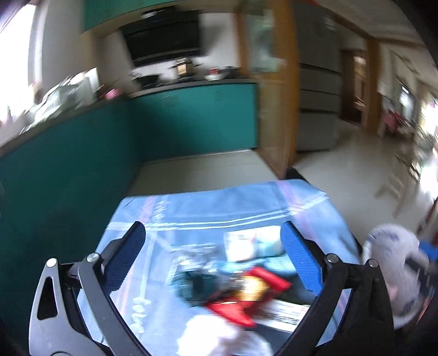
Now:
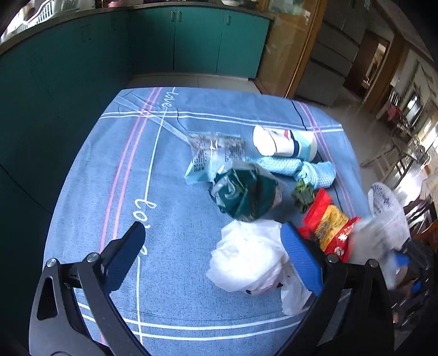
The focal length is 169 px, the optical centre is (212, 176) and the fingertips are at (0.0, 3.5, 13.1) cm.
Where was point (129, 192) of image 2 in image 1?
[131, 292]
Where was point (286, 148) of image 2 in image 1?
[249, 253]
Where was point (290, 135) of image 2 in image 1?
[254, 238]
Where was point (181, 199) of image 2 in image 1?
[166, 298]
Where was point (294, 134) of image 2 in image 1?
[258, 235]
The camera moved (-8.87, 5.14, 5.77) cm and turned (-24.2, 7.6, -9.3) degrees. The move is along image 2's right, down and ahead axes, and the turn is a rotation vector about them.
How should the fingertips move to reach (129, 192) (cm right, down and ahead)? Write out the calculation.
Same point in image 1: (131, 292)
Lens distortion: too large to triangulate
Depth ≈ 18.8 cm
Right of the camera ≈ -10.0 cm
Down from the camera ≈ 1.9 cm
From the fingertips = (right, down, depth) - fingertips = (-10.0, 1.9, 18.8) - (0.0, 3.5, 13.1) = (-10.0, -1.6, 5.7) cm
If I closed now, would that point be between the fingertips? no
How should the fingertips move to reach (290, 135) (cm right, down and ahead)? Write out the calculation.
Same point in image 1: (254, 238)
Lens distortion: too large to triangulate
Depth ≈ 22.9 cm
Right of the camera ≈ 11.7 cm
Down from the camera ≈ -6.0 cm
From the fingertips = (right, down, depth) - fingertips = (11.7, -6.0, 22.9) - (0.0, 3.5, 13.1) = (11.7, -9.5, 9.8) cm
If I closed now, would that point be between the fingertips? no
